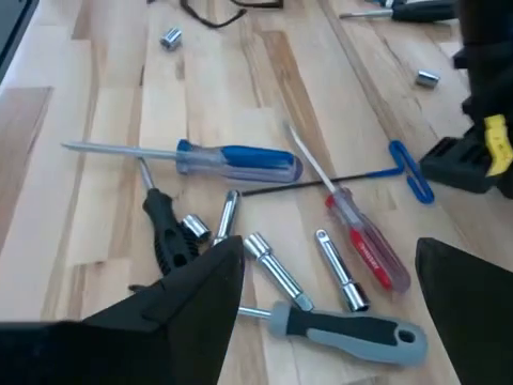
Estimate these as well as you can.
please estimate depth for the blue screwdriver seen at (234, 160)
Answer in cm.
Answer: 29.7
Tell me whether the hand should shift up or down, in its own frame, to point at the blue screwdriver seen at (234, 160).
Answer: down
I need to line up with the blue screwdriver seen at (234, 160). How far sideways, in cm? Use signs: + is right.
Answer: -6.7
